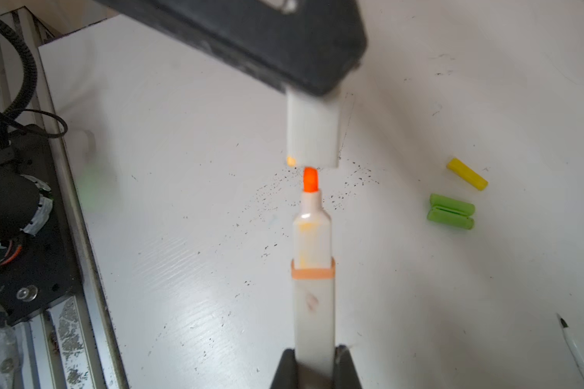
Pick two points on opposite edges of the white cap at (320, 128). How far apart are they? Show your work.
True size ≈ 1.3 cm
Opposite edges: (286, 128), (340, 128)
Size in pixels = 340 − 286 = 54 px
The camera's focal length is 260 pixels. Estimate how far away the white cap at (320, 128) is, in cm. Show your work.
Distance from the camera = focal length × true size ÷ size in pixels = 260 × 1.3 ÷ 54 = 6.3 cm
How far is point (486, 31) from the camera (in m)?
0.343
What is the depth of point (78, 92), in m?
0.325
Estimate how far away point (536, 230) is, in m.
0.256
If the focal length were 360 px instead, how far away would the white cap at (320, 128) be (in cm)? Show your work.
Distance from the camera = focal length × true size ÷ size in pixels = 360 × 1.3 ÷ 54 = 8.7 cm
